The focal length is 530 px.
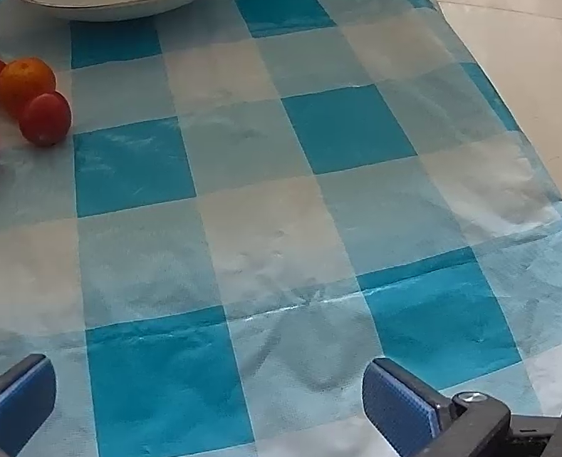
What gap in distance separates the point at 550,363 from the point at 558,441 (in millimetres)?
141

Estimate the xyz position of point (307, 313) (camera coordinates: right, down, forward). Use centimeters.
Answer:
(1.1, 3.3, 20.9)

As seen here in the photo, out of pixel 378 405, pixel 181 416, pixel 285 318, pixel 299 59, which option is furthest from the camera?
pixel 299 59

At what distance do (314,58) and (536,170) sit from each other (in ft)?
0.466

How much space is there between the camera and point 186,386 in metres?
0.188

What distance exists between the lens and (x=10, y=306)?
199mm

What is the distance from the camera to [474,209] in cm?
24.2

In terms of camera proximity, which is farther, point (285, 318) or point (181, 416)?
point (285, 318)

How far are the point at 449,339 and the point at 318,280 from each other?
59 millimetres

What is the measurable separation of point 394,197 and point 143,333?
0.128 meters

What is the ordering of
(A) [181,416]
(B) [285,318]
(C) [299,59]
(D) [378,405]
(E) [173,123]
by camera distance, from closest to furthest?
(D) [378,405] → (A) [181,416] → (B) [285,318] → (E) [173,123] → (C) [299,59]

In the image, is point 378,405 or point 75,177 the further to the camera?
point 75,177

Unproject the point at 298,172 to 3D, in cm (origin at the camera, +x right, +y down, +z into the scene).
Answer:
(0.8, -2.6, 25.2)

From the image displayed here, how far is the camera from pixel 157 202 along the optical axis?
0.780 feet

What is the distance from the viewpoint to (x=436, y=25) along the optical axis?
319mm

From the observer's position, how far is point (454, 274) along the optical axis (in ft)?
0.725

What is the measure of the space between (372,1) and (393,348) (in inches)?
9.61

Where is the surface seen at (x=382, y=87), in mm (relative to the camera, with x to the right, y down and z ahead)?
(59, -79, 291)

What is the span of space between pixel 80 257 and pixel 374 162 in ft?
0.478

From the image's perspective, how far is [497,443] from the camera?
81mm

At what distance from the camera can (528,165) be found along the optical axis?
0.841ft

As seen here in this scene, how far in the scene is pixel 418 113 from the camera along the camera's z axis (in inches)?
10.99
